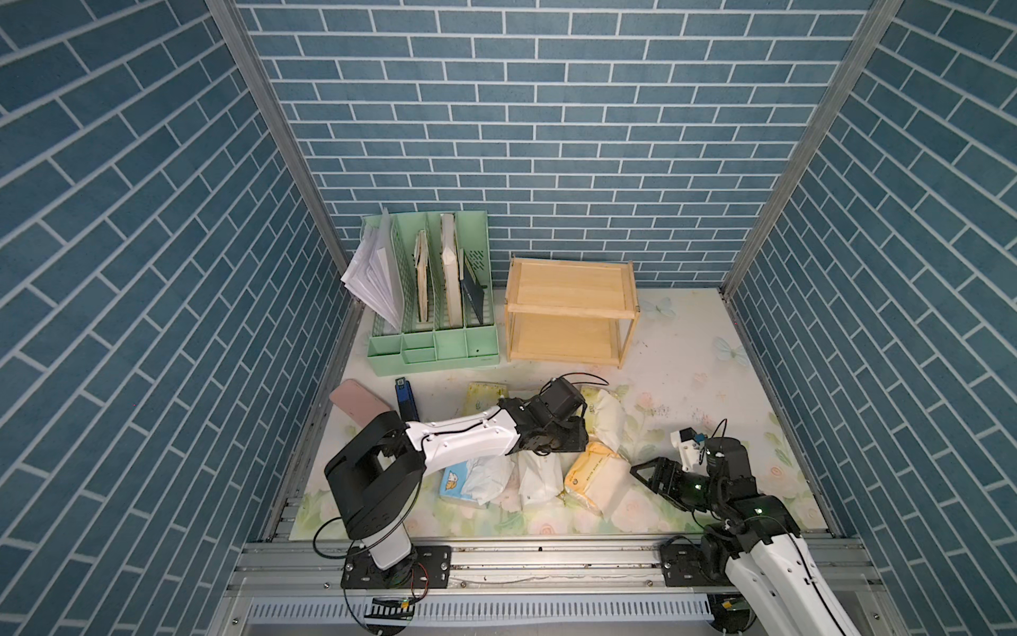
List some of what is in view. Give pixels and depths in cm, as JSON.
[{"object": "dark blue thin book", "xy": [474, 293], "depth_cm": 104.4}, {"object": "thin brown-edged book", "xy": [422, 247], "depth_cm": 103.1}, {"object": "green plastic file organizer", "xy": [449, 310], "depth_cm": 106.0}, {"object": "white paper sheet stack", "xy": [375, 273], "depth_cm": 90.3}]
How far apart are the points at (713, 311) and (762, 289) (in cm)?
14.5
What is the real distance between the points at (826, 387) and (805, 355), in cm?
9.3
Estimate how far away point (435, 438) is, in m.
0.493
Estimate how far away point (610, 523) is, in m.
0.807
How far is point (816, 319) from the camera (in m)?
0.901
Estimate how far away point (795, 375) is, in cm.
97.3
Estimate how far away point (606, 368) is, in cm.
104.7
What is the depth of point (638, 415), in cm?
97.0
